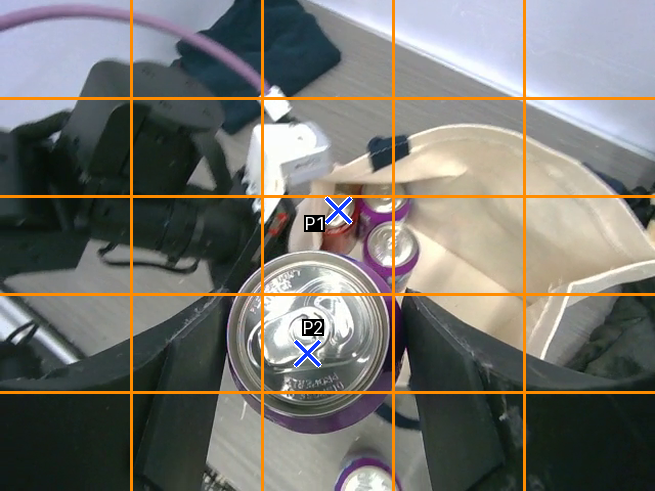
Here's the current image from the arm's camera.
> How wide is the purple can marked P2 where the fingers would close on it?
In reality, the purple can marked P2 is 5.8 centimeters wide.
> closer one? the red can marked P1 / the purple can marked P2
Depth-wise, of the red can marked P1 and the purple can marked P2, the nearer is the purple can.
